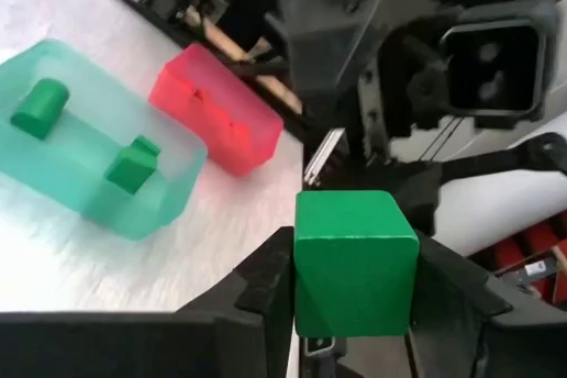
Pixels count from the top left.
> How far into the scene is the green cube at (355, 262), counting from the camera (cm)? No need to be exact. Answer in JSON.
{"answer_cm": 8}
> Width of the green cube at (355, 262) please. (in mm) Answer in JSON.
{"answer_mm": 29}
